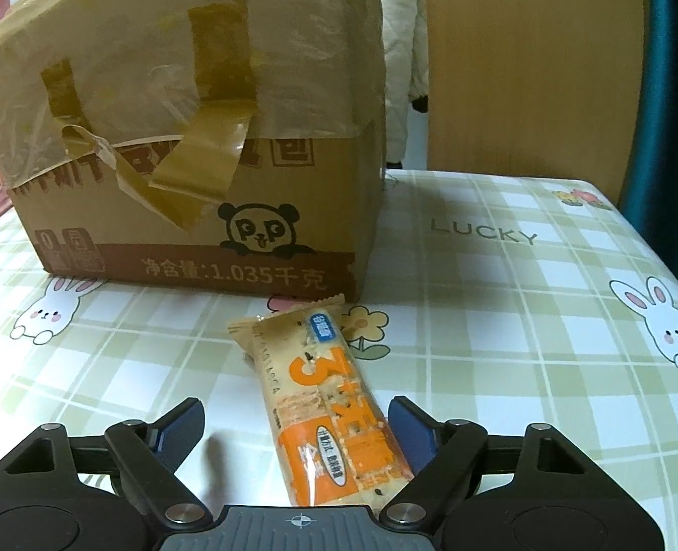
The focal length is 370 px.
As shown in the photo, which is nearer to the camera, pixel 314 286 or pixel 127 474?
pixel 127 474

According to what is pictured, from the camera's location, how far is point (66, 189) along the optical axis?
0.205m

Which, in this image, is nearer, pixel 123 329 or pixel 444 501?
pixel 444 501

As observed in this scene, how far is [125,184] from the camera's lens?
0.126 metres

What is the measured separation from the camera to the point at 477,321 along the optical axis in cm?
20.9

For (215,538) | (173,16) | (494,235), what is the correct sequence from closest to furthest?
(215,538) → (173,16) → (494,235)

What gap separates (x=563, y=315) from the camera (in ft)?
0.684

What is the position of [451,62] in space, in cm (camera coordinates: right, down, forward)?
(16.7, -30.7, 46.1)

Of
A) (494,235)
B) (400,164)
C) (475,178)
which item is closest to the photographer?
(494,235)

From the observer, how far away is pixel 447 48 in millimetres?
449

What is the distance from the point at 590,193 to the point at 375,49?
0.329 m

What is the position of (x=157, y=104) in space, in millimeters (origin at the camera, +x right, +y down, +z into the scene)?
(-89, -90, 161)

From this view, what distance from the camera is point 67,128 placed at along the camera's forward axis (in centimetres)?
17.3

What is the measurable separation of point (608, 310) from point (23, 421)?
1.255ft

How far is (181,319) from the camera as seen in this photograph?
221 mm

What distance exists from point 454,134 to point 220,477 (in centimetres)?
54.1

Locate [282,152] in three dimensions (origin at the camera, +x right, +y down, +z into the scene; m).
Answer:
(-0.026, -0.059, 0.173)

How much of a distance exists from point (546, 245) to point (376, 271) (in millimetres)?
149

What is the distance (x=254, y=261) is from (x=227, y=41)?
12.4cm

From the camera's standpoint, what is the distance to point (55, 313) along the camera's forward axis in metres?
0.230

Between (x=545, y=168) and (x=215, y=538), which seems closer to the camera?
(x=215, y=538)

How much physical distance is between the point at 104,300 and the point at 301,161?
0.183m

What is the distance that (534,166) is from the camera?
1.556ft
